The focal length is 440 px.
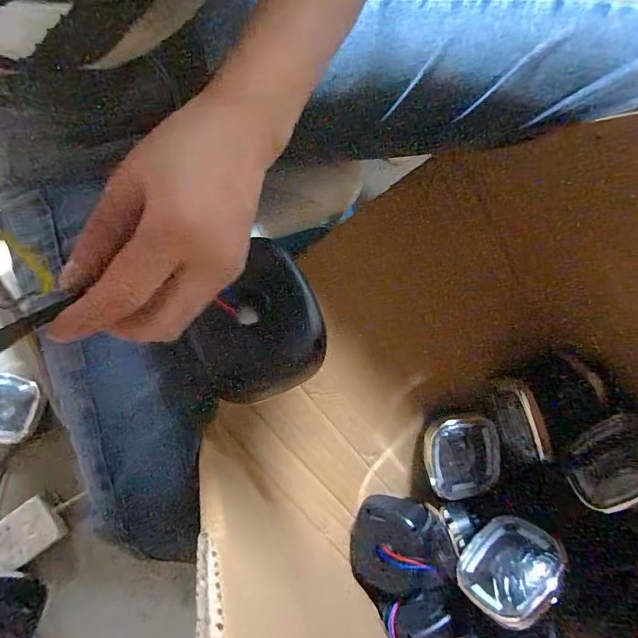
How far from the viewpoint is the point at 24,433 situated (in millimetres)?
631

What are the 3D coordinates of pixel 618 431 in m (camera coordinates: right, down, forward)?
(0.343, 0.130, 0.514)

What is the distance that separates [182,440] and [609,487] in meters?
0.494

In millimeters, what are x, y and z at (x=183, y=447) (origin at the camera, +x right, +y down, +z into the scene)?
(-96, 91, 306)

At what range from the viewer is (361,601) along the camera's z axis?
0.572m

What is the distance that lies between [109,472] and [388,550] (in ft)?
1.395

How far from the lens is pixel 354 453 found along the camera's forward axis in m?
0.599

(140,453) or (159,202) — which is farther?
(140,453)

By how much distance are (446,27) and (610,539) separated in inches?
22.05

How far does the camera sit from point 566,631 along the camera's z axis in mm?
503

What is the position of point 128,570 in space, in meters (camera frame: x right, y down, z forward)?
(-0.293, 0.387, 0.658)

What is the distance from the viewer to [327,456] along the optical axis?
58.9 cm

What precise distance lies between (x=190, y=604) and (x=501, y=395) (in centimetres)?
56.4

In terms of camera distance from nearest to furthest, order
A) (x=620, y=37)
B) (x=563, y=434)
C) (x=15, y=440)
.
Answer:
(x=620, y=37), (x=563, y=434), (x=15, y=440)

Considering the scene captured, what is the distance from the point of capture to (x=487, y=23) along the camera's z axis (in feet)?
1.134

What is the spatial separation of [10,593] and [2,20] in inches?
28.94

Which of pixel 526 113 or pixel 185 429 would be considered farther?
pixel 526 113

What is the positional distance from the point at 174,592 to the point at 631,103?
0.818 metres

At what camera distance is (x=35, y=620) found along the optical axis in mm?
606

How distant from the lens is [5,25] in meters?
0.202

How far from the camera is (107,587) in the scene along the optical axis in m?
0.647

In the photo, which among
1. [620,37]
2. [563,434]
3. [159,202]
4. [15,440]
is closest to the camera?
[159,202]

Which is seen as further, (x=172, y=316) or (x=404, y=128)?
(x=404, y=128)
